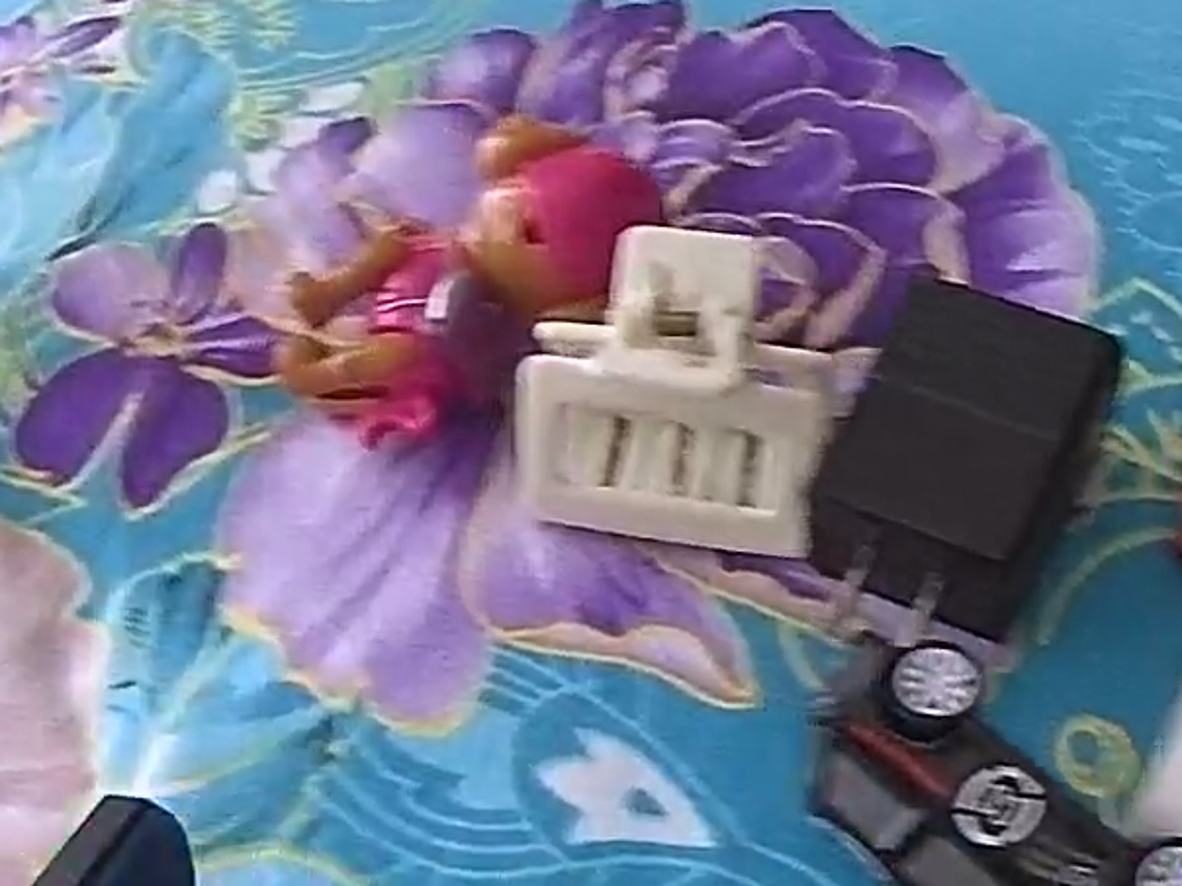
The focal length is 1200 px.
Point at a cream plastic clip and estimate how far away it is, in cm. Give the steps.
Pixel: (672, 390)
Edge pixels: (528, 359), (839, 415)
Size in the image = sqrt((839 - 528)^2 + (415 - 359)^2) = 316 px
Physical size ≈ 5.2 cm
Distance = focal length * physical size / size in the image = 1200 * 5.2 / 316 = 19.7 cm
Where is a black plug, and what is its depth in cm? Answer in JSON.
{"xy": [975, 448], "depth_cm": 19.1}
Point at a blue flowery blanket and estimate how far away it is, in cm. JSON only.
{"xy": [466, 840], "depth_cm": 17.9}
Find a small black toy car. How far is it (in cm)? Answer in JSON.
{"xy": [1004, 849], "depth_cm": 14.7}
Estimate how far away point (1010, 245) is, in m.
0.253
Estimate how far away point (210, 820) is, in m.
0.182
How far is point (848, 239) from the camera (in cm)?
25.8
